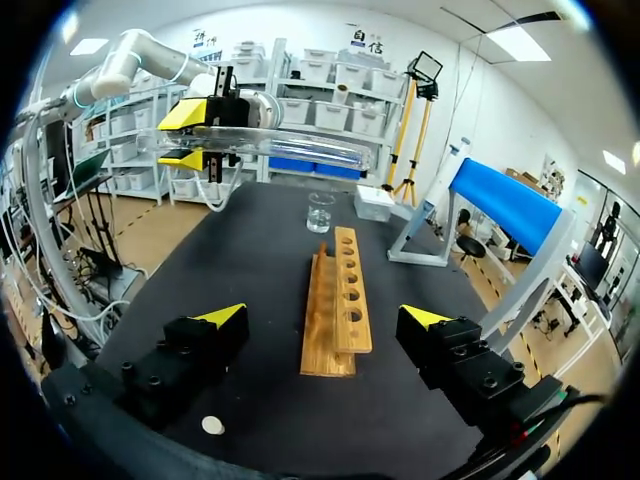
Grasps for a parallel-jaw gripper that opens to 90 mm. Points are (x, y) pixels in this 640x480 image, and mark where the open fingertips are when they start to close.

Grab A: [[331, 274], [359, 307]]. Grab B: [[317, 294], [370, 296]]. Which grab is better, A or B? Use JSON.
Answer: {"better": "B", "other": "too_narrow"}

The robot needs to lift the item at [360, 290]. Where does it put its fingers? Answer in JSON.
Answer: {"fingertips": [[315, 290], [369, 280]]}

